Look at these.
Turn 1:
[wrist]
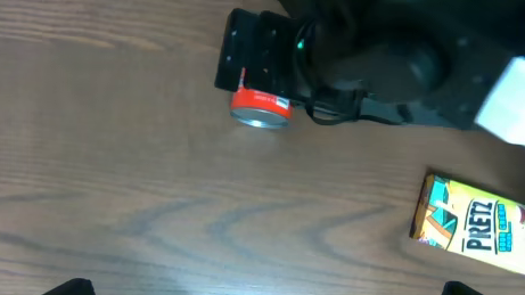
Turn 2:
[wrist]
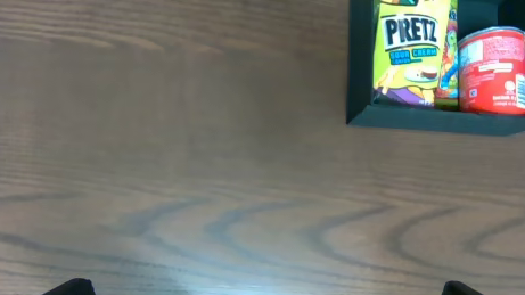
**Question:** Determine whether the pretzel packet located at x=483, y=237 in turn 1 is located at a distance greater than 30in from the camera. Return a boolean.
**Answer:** False

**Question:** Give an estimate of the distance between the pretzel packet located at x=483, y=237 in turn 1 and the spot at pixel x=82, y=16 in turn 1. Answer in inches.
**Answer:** Approx. 21.4in.

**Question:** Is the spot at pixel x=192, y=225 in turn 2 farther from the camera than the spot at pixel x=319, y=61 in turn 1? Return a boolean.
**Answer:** True

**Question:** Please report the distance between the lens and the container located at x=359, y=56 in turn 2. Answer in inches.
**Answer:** Approx. 17.3in.

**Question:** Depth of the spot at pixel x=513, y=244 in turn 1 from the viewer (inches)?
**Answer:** Approx. 15.8in.

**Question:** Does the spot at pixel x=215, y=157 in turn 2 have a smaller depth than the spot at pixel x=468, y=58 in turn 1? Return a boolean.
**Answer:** False

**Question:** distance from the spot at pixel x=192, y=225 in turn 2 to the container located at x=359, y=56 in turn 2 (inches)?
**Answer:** Approx. 10.9in.

